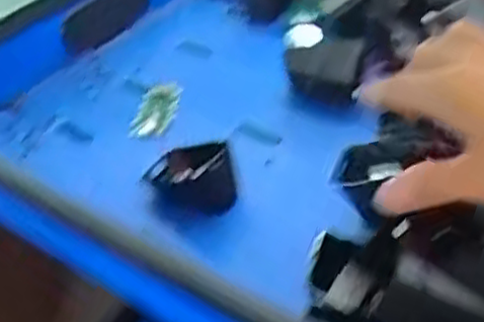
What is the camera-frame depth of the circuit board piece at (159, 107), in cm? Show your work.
Opposite edges: (170, 82), (143, 138)
Real size parallel to the image plane ≈ 5.3 cm
Size in the image = √((170 - 143)² + (138 - 82)²) = 62 px
Focal length ≈ 740 px
Distance = focal length × real size / size in the image = 740 × 5.3 / 62 = 63.3 cm
